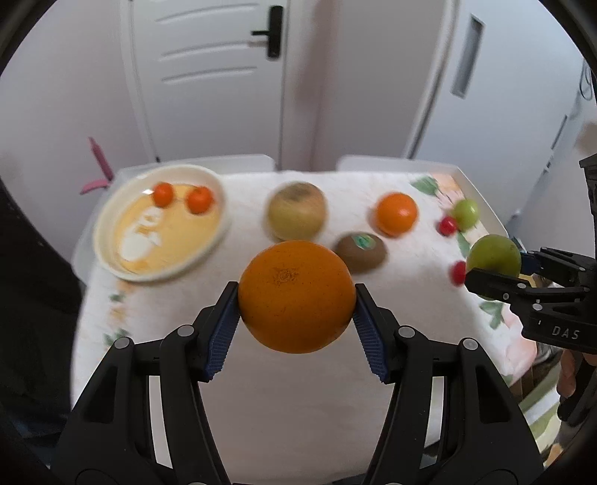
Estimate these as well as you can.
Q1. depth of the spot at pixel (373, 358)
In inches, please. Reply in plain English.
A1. The spot at pixel (373, 358) sits about 3.0 inches away.

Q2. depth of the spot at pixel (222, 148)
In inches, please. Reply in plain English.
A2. The spot at pixel (222, 148) sits about 47.2 inches away.

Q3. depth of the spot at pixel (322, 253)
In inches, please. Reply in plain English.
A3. The spot at pixel (322, 253) sits about 4.2 inches away.

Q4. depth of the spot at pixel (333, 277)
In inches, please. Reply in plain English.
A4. The spot at pixel (333, 277) sits about 3.9 inches away.

